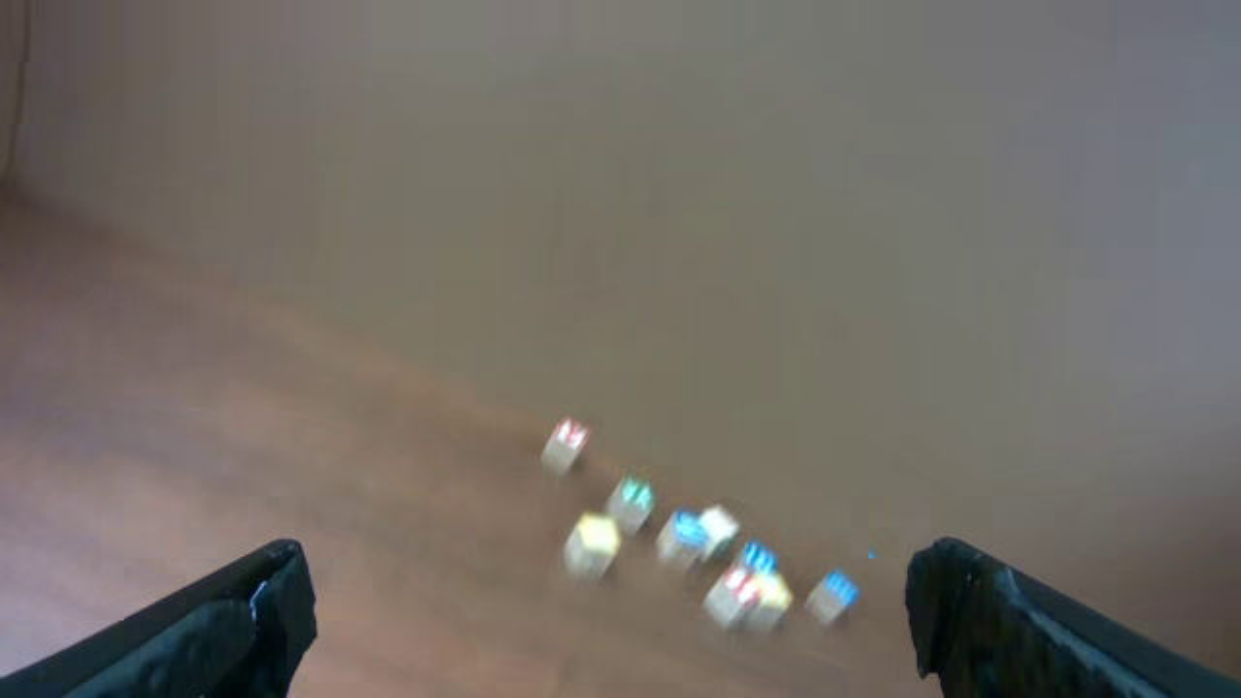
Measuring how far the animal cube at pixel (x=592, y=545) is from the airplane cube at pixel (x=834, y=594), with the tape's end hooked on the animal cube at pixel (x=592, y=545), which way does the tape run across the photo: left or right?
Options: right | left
right
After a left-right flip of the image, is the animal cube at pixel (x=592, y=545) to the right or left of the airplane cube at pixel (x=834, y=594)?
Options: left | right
right
